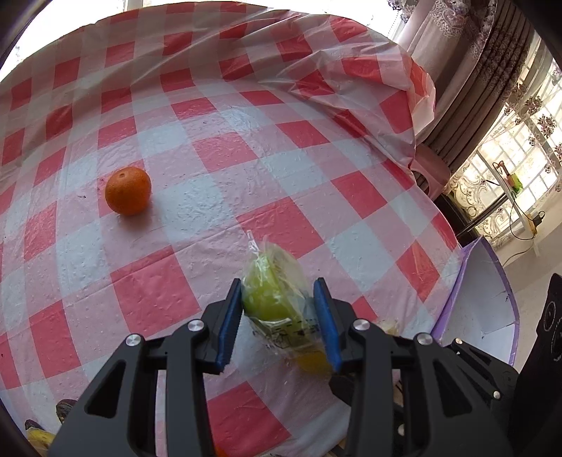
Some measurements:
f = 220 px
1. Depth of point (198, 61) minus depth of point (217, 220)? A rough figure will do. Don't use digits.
eleven centimetres
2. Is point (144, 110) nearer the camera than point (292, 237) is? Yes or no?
no
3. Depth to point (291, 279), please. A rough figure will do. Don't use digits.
ten centimetres
